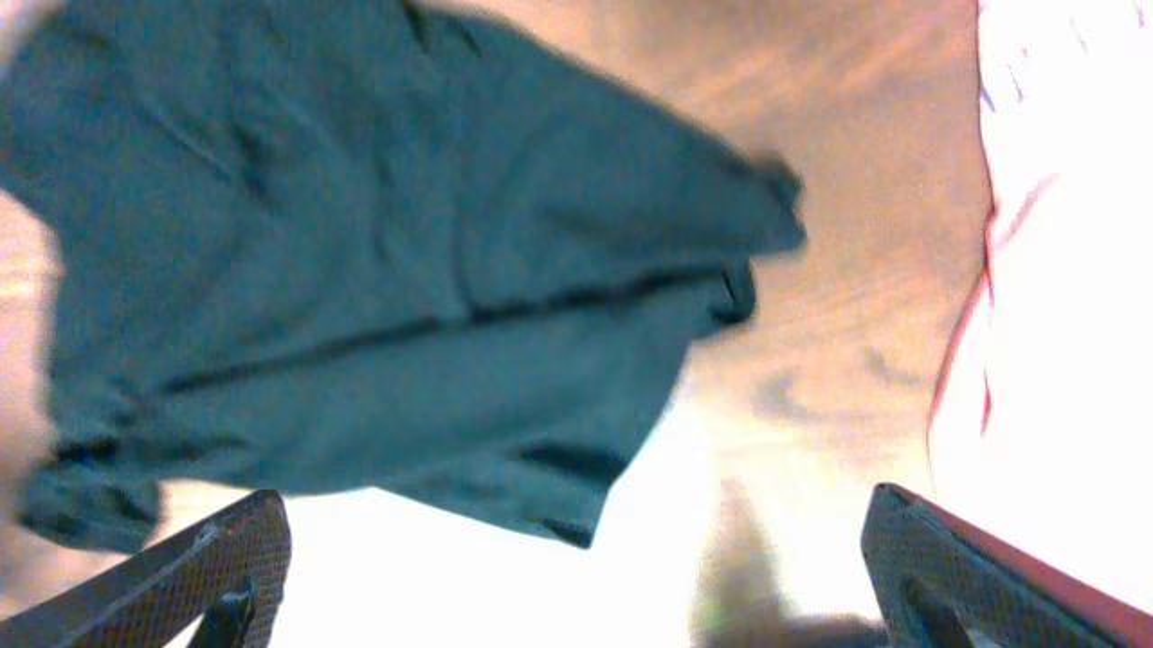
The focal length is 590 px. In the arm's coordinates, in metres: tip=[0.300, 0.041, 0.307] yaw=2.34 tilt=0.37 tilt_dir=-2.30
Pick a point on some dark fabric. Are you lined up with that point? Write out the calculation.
Dark fabric: at (409, 243)
Going straight down, the gripper lands at: (585, 344)
Gap right in the image ≈ -0.126 m
Gap up in the image ≈ 0.070 m
Image right, in the arm's axes = (cos(yaw), sin(yaw)) = (cos(2.34), sin(2.34)) = (-0.696, 0.718)
Image up, in the arm's axes = (-sin(yaw), cos(yaw)) = (-0.718, -0.696)
Move = gap right * image right + gap up * image up = -0.126 * (-0.696, 0.718) + 0.070 * (-0.718, -0.696) = (0.037, -0.139) m
New position = tip + move = (0.300, 0.041) + (0.037, -0.139) = (0.337, -0.098) m
Length of the move = sqrt(0.037^2 + (-0.139)^2) = 0.144 m
Lined up (within 0.02 m)? 0.144 >= 0.02, so no
